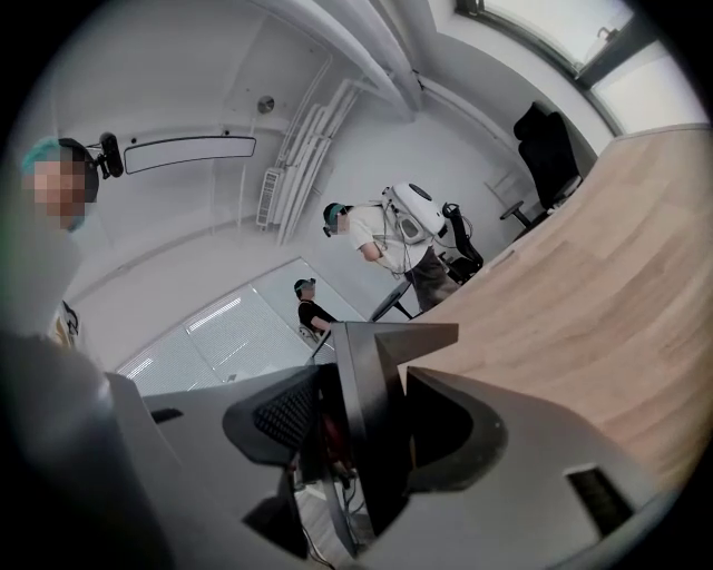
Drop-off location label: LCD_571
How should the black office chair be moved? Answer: Hold it by its frame and roll it slowly, keeping clear of people and cables.
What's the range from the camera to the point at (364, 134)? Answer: 1.8 meters.
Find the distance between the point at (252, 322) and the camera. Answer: 1.9 meters.
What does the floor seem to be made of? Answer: Wood or wood-look laminate
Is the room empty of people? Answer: No, people are there.
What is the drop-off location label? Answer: LCD_571
